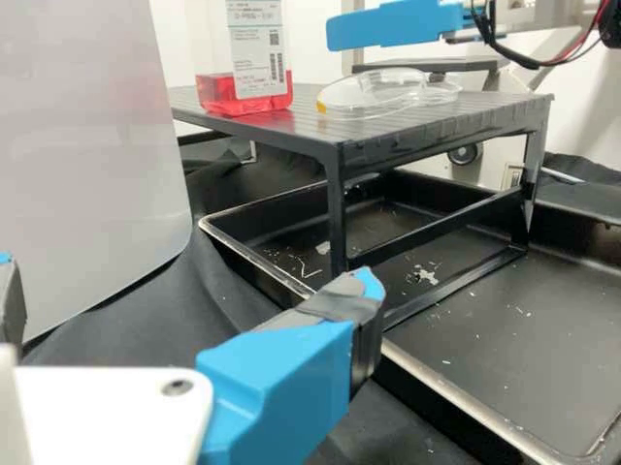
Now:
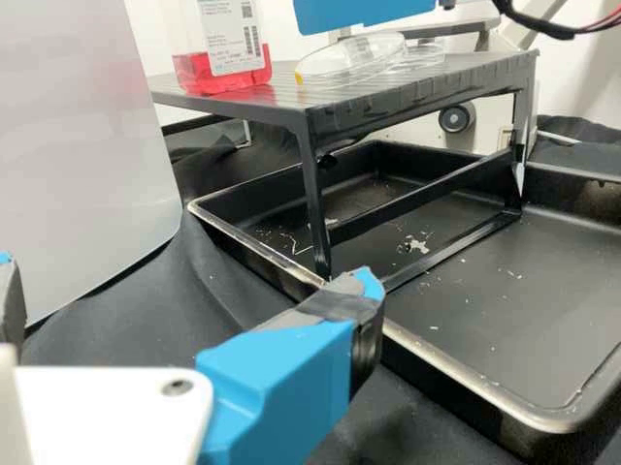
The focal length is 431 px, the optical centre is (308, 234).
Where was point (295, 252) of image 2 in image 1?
[304, 275]
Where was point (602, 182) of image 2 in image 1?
[608, 225]
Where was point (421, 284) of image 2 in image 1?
[431, 316]
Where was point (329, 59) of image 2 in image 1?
[350, 90]
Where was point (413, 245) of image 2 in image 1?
[423, 275]
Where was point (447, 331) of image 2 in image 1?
[460, 367]
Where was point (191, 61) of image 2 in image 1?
[216, 83]
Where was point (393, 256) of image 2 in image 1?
[403, 285]
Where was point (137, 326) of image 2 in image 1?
[145, 344]
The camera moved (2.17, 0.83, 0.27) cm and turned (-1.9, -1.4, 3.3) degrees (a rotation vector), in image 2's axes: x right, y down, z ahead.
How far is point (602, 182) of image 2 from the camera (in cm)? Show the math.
Match in image 1: (608, 225)
Lens distortion: too large to triangulate
Estimated depth ≈ 38.8 cm
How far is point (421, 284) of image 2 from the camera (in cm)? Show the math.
Match in image 1: (431, 316)
Lens distortion: small
Without the rotation = (431, 316) rotated by (1.9, 1.4, -3.3) degrees = (446, 294)
Disparity in x = 446 - 421 = 25 px
Pixels from centre = 446 - 308 = 138 px
Depth = (focal length · move right - pixels from centre · move ahead) / disparity = (431 · 2.17 - 138 · 0.27) / 25 = (935.27 - 37.26) / 25 = 898.01 / 25 = 35.9 cm
